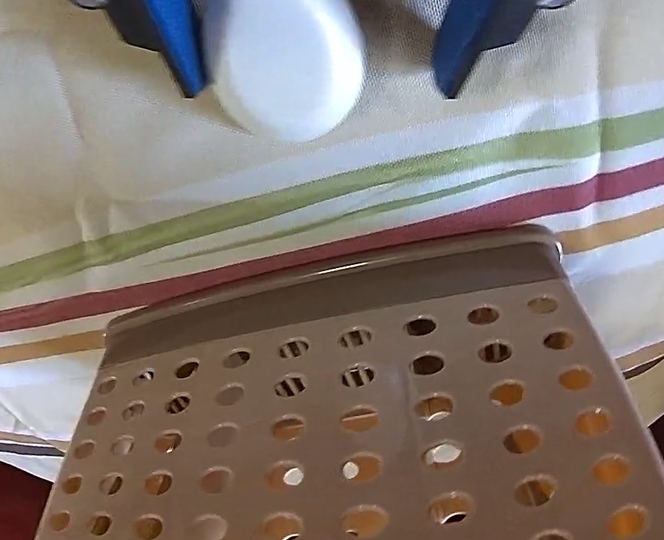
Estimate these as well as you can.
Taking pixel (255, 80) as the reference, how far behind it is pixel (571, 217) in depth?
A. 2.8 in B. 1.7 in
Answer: B
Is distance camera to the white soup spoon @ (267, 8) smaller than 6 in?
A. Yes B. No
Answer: A
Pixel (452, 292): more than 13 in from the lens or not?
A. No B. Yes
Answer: A
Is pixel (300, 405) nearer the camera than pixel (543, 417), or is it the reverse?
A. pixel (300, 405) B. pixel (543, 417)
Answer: B
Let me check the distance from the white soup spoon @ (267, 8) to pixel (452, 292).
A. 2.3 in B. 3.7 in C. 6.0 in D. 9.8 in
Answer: B
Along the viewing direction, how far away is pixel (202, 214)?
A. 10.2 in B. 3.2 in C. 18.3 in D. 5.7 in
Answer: D
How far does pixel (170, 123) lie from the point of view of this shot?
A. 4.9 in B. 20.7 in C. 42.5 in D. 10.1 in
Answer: A
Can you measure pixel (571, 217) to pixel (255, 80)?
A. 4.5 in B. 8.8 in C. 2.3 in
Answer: A
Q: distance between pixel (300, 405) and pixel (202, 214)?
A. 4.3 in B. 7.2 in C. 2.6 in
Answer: C
